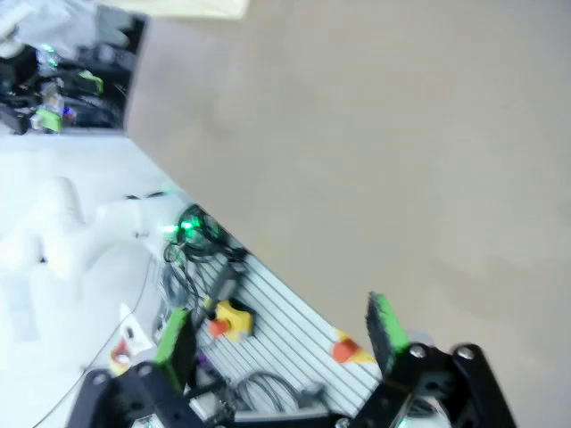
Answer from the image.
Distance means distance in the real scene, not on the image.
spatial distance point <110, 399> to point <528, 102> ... 40.0 cm.
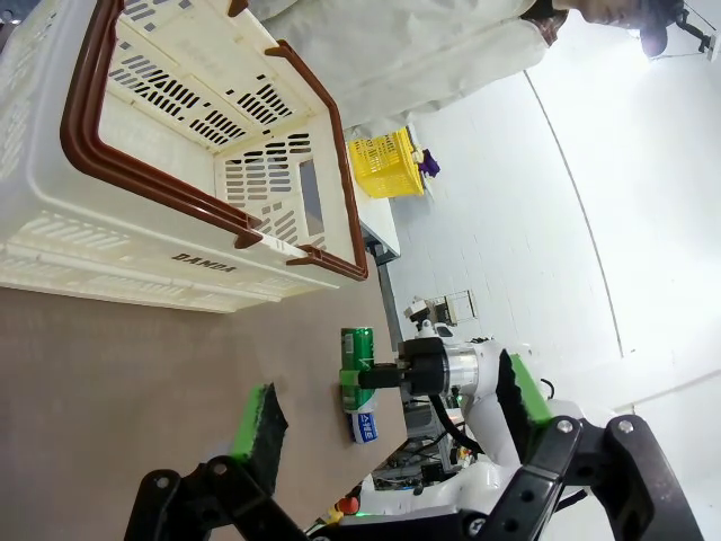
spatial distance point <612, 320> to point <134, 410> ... 485.6 cm.
